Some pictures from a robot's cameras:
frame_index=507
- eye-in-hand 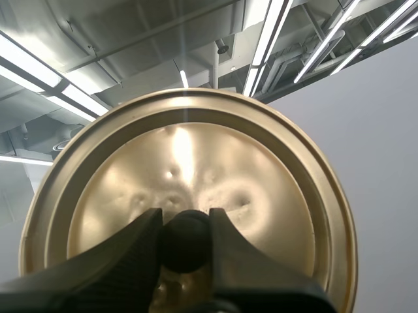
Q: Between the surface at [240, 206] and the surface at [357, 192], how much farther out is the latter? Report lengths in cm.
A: About 31.8 centimeters
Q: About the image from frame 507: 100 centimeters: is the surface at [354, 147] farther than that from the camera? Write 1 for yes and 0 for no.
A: 0
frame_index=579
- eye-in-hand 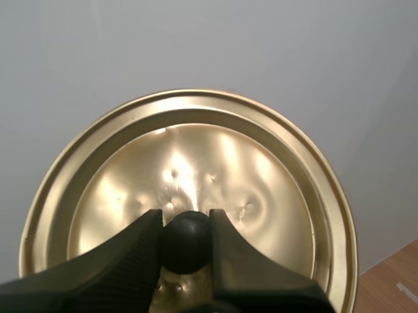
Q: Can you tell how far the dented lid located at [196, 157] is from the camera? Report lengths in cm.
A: About 14.4 centimeters
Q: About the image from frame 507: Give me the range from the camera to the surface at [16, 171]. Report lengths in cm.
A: About 248.7 centimeters
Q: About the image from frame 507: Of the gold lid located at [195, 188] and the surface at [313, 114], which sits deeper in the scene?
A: The surface at [313, 114]
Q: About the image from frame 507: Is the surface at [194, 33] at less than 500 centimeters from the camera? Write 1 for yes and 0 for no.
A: 1
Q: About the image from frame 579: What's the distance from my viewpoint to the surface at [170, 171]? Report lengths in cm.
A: About 14.2 centimeters
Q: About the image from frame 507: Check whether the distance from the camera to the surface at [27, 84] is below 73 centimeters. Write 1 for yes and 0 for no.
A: 0
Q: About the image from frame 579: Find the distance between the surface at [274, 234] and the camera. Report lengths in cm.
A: About 13.5 centimeters
